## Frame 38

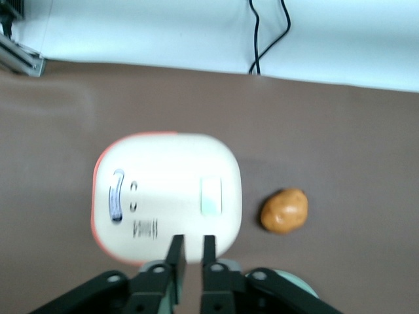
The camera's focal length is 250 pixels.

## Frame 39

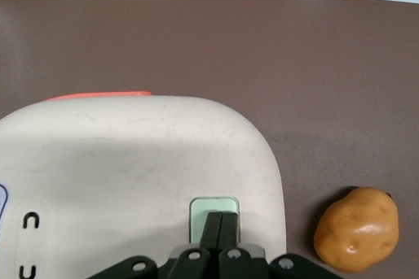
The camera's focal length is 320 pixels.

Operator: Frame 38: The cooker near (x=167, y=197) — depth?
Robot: It's about 31cm away.
